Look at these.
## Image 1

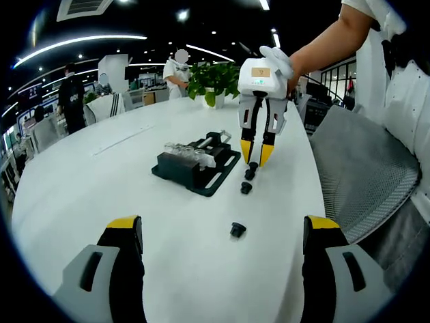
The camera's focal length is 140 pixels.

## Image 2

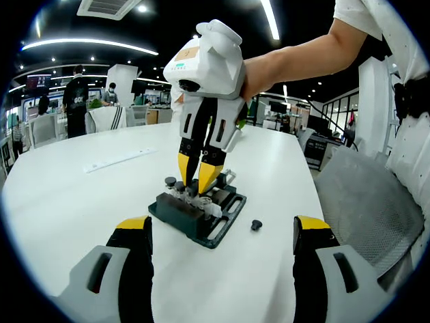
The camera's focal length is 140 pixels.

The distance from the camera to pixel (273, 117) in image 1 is 9 in.
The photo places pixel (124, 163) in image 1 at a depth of 12 in.
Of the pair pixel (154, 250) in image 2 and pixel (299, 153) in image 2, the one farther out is pixel (299, 153) in image 2.
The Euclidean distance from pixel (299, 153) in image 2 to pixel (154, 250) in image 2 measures 33 in.
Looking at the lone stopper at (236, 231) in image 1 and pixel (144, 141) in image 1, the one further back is pixel (144, 141) in image 1.
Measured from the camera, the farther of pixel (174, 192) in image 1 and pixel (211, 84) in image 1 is pixel (211, 84) in image 1.
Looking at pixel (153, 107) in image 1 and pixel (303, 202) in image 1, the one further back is pixel (153, 107) in image 1.
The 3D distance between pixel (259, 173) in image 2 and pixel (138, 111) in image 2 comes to 121 in.
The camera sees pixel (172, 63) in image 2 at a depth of 4 in.
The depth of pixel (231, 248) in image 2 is 7 in.
